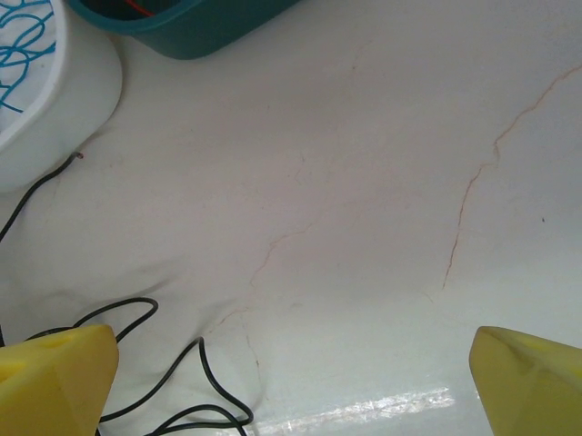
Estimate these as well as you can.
Of the two, the spot at pixel x=81, y=373 and the spot at pixel x=293, y=264, which is closest to the camera?
1. the spot at pixel x=81, y=373
2. the spot at pixel x=293, y=264
1. the spot at pixel x=81, y=373
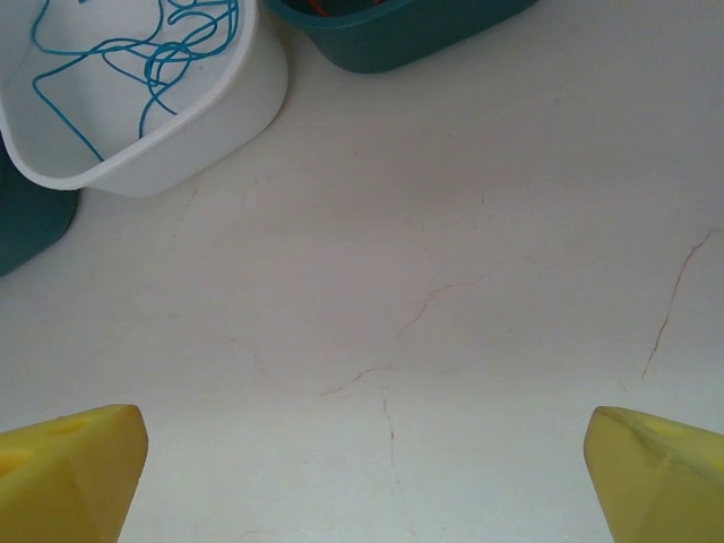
Of the two, the spot at pixel x=646, y=247 and the spot at pixel x=111, y=387, which is closest to the camera?
1. the spot at pixel x=111, y=387
2. the spot at pixel x=646, y=247
2. the spot at pixel x=646, y=247
